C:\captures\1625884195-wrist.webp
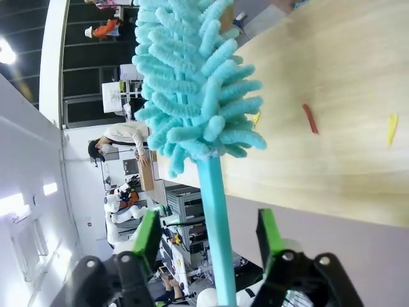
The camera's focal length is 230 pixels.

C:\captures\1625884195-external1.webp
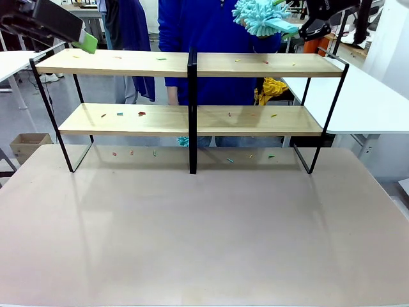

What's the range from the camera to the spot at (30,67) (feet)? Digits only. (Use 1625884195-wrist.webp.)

15.3

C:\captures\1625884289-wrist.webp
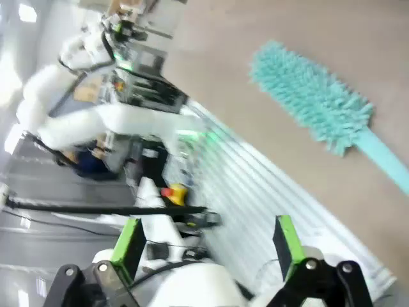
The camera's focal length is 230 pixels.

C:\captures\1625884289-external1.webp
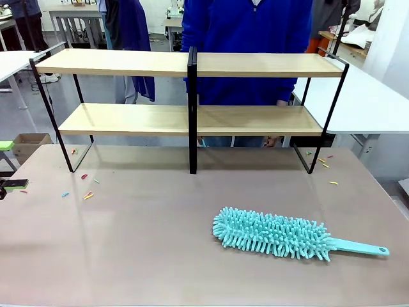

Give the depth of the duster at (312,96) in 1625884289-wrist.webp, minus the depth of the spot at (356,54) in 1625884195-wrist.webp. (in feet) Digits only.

0.7

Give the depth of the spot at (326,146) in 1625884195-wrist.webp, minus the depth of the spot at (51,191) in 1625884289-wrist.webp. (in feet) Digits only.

-10.7

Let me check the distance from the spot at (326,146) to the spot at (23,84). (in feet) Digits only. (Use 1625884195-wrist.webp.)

22.7

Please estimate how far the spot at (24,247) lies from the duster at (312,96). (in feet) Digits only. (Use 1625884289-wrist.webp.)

12.1

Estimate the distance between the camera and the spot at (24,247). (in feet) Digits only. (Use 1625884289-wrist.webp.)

7.9

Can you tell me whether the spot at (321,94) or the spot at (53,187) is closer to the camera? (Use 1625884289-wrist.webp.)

spot at (321,94)

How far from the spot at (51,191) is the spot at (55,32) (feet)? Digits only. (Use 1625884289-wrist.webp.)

13.8

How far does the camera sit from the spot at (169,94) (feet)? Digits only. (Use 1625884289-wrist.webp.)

8.1

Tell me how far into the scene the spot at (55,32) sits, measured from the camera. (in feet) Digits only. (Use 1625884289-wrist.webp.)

14.8

